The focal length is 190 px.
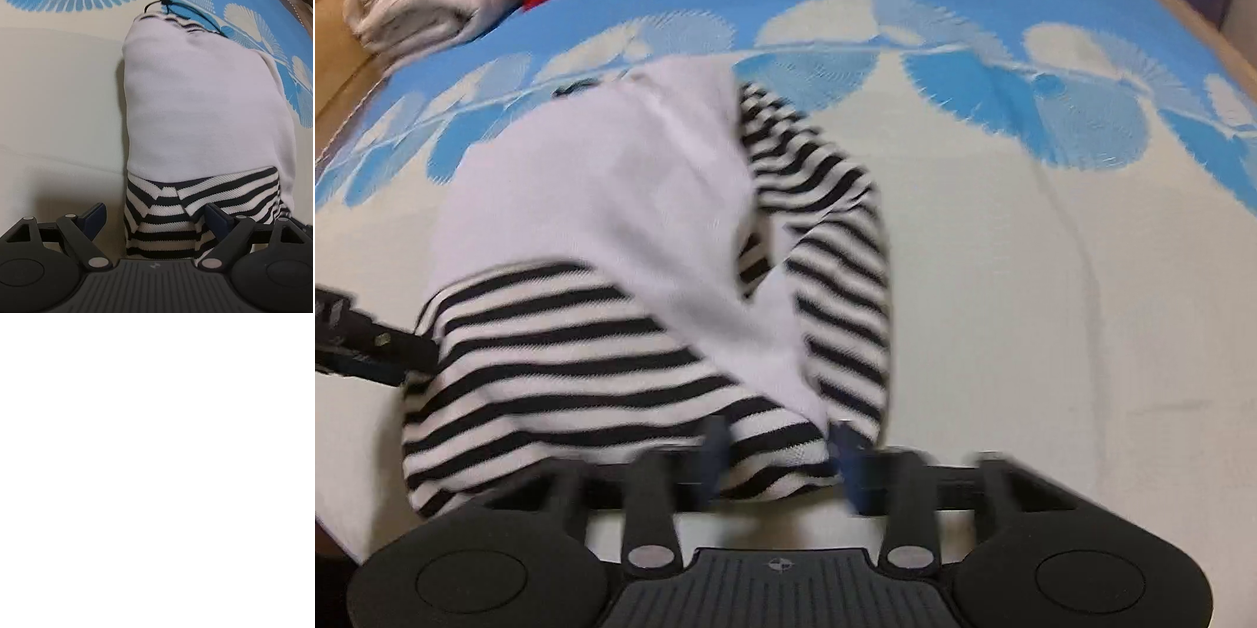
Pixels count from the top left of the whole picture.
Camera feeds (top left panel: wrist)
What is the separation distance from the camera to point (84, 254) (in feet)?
0.207

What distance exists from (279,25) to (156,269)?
33.81 inches

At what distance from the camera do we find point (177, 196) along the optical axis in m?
0.151

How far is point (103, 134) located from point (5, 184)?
117 mm

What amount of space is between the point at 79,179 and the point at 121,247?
3.29 inches

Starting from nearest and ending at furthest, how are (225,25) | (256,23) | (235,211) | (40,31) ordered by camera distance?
(235,211)
(40,31)
(225,25)
(256,23)

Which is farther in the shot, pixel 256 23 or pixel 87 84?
pixel 256 23

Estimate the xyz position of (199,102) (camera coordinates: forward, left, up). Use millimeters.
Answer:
(154, -35, 45)

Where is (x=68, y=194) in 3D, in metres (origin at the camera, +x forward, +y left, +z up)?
(0.173, 0.087, -0.038)

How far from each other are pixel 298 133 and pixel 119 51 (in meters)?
0.434

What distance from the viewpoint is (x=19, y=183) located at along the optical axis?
0.154 metres

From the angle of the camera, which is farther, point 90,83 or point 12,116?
point 90,83

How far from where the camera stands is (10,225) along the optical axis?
0.467ft

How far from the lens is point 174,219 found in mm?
145

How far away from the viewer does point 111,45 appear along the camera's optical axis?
21.5cm

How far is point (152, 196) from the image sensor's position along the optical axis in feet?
0.502

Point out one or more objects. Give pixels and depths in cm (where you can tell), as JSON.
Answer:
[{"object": "thin black cord", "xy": [165, 1]}, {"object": "small garment", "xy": [201, 103], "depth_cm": 15.5}]

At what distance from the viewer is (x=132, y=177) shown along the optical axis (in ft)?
0.532
